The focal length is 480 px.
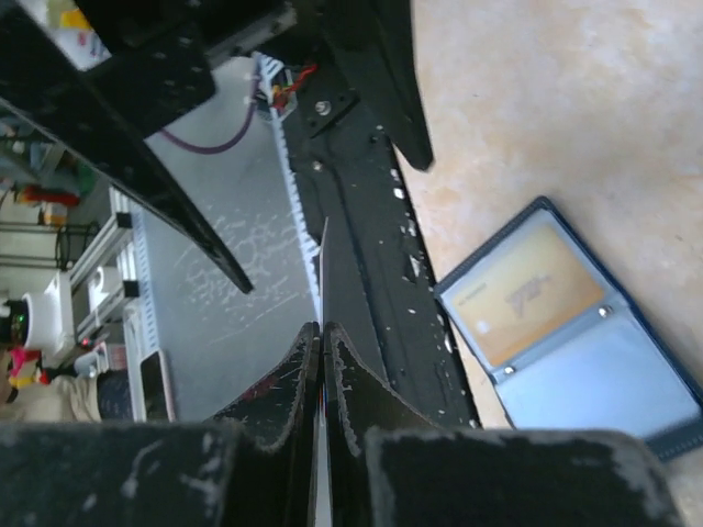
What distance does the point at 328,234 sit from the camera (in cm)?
43.8

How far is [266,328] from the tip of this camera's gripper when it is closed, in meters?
0.36

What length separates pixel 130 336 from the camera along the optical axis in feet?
2.44

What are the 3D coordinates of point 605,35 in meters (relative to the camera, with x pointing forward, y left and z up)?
(0.286, -0.151, 0.136)

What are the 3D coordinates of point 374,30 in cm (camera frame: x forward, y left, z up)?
(16.4, -0.8, 8.0)

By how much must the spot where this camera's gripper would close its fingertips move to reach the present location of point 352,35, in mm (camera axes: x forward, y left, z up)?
(31, -9, 108)

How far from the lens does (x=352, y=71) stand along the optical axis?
7.82 inches

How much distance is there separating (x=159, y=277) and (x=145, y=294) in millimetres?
52

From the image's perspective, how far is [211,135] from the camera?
60.3 cm

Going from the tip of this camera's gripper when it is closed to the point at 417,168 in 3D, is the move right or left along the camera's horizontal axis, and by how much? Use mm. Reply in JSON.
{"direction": "right", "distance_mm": 36}

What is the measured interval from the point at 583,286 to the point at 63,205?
3715 millimetres

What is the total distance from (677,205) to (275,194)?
0.35m

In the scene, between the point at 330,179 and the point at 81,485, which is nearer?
the point at 81,485

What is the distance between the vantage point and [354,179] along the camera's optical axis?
0.42 metres

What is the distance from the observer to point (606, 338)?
0.879 feet

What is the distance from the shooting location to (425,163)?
19.5 centimetres

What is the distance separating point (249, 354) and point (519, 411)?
0.31m

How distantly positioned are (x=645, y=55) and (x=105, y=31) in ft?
0.91

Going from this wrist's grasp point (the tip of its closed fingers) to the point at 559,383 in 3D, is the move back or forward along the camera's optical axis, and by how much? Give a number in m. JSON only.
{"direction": "forward", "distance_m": 0.135}

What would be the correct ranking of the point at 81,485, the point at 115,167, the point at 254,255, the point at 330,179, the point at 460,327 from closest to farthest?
the point at 81,485
the point at 115,167
the point at 460,327
the point at 330,179
the point at 254,255

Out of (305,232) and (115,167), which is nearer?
(115,167)

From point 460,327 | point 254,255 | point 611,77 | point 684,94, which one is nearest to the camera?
point 684,94

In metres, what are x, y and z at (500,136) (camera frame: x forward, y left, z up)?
(0.331, -0.102, 0.087)

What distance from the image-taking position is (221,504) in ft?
0.10

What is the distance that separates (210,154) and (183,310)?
0.21 meters

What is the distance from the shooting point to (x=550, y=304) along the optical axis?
0.955ft

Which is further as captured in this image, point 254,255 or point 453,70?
point 254,255
